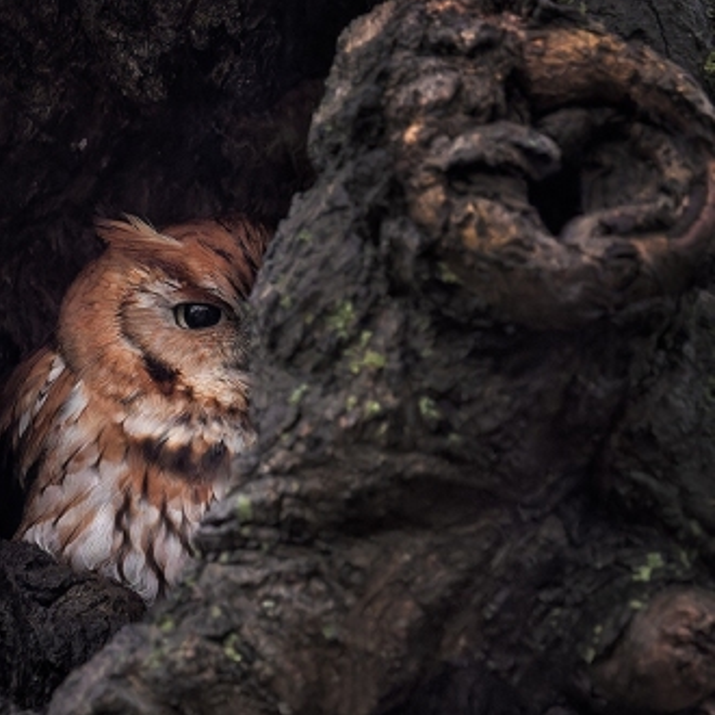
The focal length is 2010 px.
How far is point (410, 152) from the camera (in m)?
0.398
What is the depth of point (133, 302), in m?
0.599
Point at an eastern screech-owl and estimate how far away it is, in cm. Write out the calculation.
Pixel: (139, 399)
Opposite edges: (87, 568), (191, 222)
Size in pixels = √((191 − 87)² + (568 − 222)²) = 361 px
True size ≈ 10.7 cm
Distance = focal length × true size ÷ size in pixels = 2010 × 10.7 ÷ 361 = 59.6 cm
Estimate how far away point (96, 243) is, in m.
0.581
